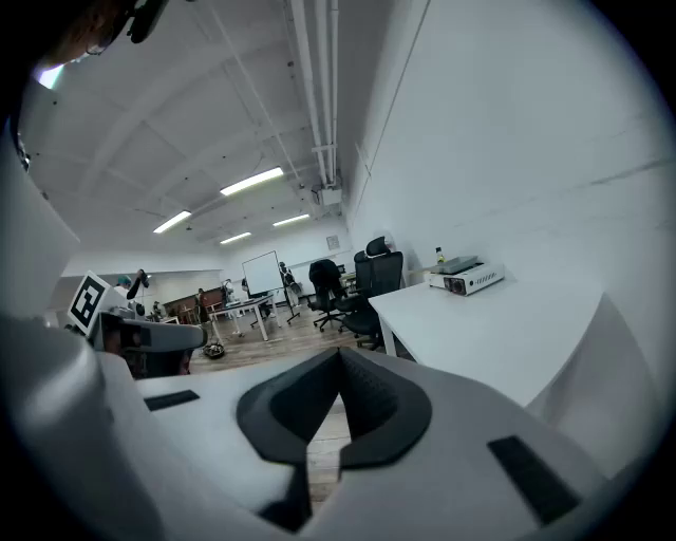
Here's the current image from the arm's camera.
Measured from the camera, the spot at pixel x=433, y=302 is 2.1 feet away.
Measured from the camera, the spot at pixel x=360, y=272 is 8.3 feet away.
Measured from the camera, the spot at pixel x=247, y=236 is 17.1 feet away.
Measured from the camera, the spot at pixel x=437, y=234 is 3.4 feet away.
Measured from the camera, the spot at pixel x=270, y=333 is 10.2 feet away.
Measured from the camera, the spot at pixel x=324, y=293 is 8.7 feet away.
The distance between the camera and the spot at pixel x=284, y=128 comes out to 7.3 feet.
